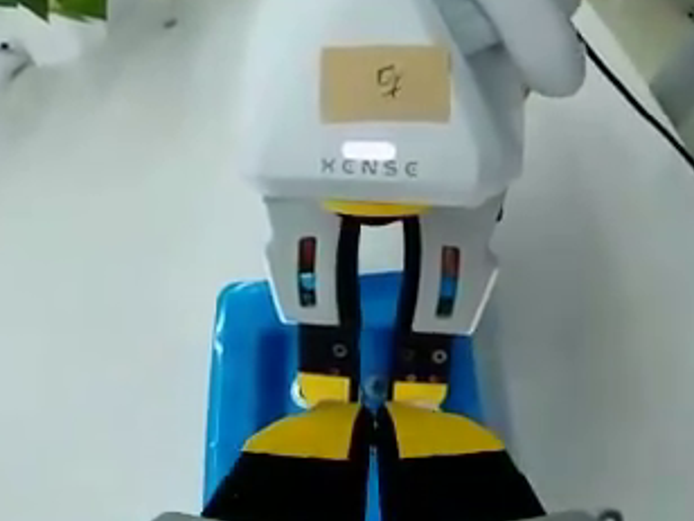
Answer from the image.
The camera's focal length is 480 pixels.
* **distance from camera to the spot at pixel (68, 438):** 25.3 cm
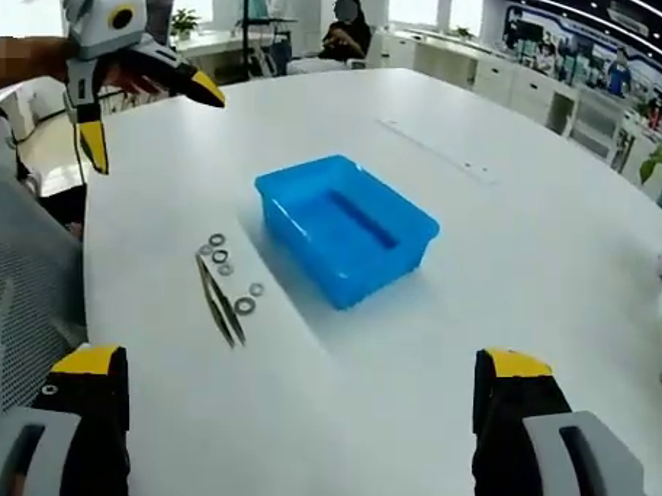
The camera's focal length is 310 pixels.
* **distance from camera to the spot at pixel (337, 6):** 200.6 cm
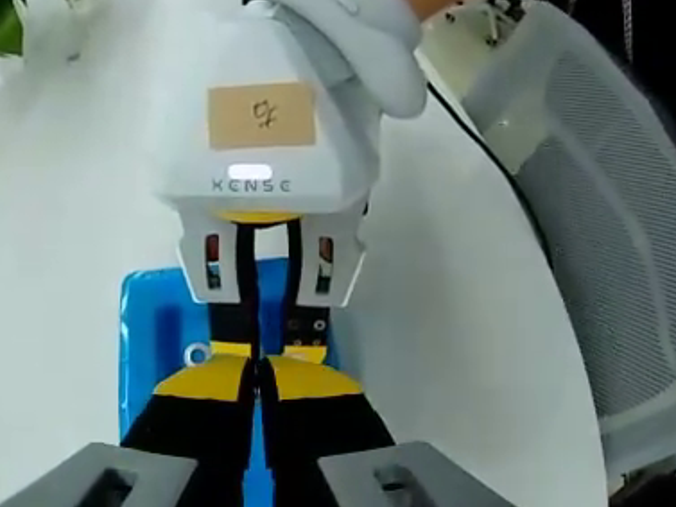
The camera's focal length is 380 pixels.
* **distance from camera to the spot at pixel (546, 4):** 29.4 cm
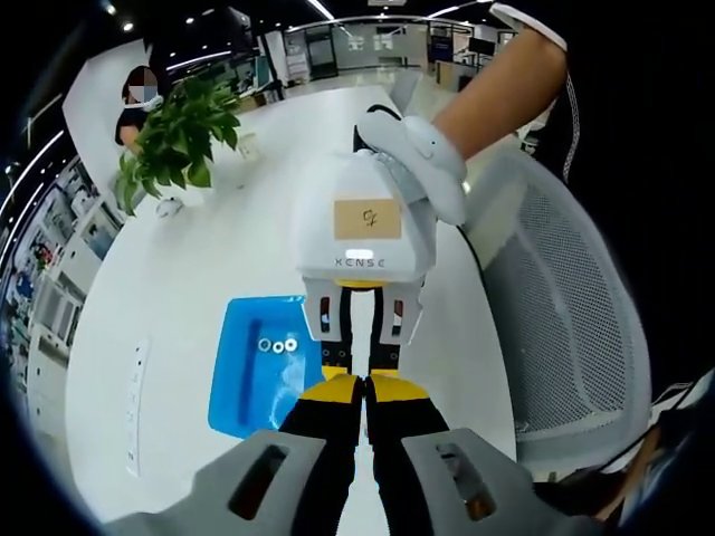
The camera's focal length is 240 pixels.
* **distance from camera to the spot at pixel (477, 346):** 25.6 cm
